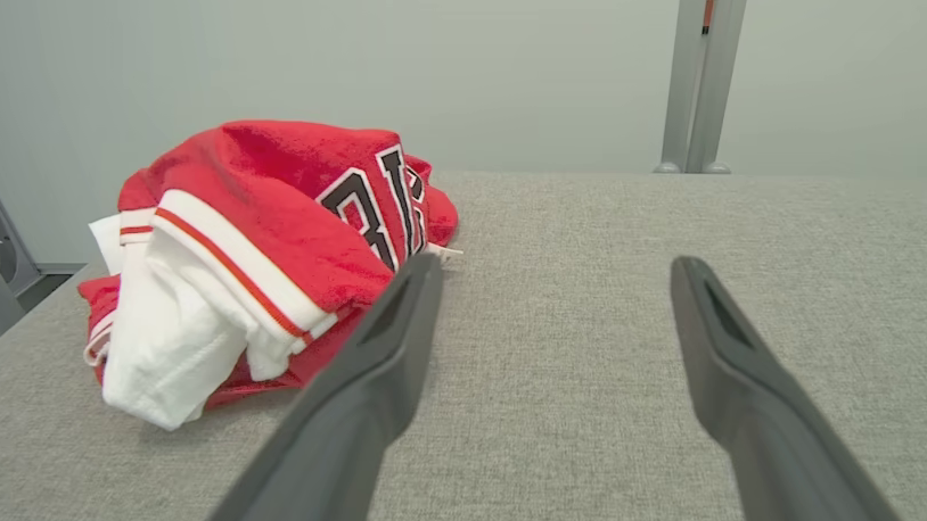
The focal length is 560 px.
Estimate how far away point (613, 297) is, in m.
0.292
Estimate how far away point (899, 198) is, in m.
0.397
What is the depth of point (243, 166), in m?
0.224
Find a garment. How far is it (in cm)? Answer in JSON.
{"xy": [254, 263], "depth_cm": 20.6}
